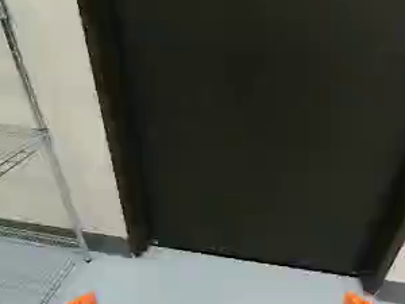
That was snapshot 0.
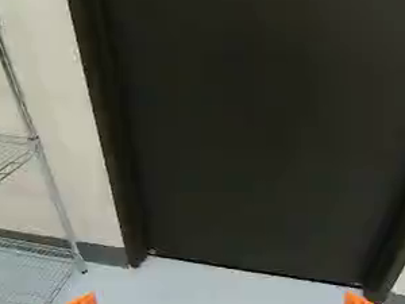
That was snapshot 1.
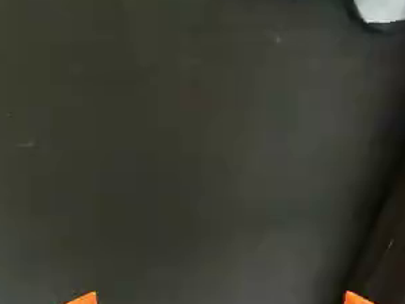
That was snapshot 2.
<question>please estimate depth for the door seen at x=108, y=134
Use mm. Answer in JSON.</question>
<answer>{"result_mm": 271}</answer>
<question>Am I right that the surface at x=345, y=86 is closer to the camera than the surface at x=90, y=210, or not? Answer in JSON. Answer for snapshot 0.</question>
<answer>{"result": true}</answer>
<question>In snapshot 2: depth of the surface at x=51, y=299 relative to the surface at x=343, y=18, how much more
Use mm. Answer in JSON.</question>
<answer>{"result_mm": 77}</answer>
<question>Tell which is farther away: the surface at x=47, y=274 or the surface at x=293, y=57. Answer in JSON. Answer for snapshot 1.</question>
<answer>{"result": "surface at x=47, y=274"}</answer>
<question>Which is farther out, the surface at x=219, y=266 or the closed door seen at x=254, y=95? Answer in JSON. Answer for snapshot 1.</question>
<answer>{"result": "surface at x=219, y=266"}</answer>
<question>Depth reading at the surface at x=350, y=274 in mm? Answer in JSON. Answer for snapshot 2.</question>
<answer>{"result_mm": 411}</answer>
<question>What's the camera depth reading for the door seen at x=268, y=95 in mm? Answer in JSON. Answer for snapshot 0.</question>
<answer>{"result_mm": 990}</answer>
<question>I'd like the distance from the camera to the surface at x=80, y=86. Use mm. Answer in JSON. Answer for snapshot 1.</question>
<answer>{"result_mm": 996}</answer>
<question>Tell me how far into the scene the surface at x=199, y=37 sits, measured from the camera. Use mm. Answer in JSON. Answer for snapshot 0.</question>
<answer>{"result_mm": 970}</answer>
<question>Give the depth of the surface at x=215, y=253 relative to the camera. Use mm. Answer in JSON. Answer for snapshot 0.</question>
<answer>{"result_mm": 1311}</answer>
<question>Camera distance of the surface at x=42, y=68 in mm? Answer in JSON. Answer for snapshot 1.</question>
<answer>{"result_mm": 994}</answer>
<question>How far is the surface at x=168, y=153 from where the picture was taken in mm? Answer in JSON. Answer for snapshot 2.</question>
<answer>{"result_mm": 287}</answer>
